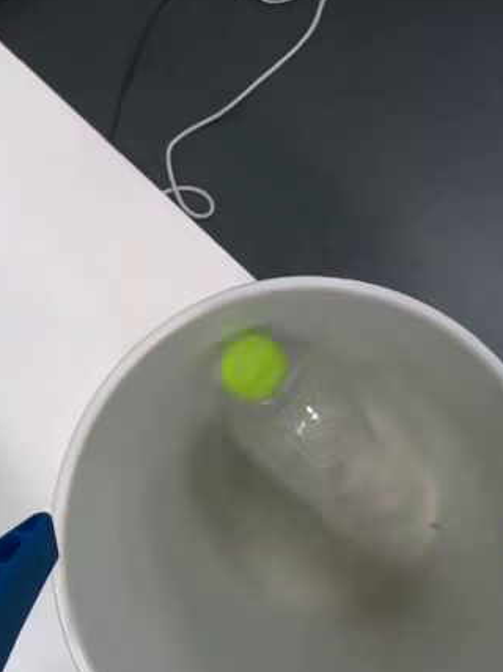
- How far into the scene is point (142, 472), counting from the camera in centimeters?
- About 32.8 centimeters
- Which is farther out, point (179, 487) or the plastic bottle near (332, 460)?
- The plastic bottle near (332, 460)
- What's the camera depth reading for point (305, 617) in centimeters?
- About 37.6 centimeters
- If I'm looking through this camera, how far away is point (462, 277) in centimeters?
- About 118.4 centimeters
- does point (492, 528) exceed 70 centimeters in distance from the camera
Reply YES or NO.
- NO
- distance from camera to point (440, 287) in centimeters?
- About 118.9 centimeters
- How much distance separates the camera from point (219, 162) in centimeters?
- About 135.6 centimeters
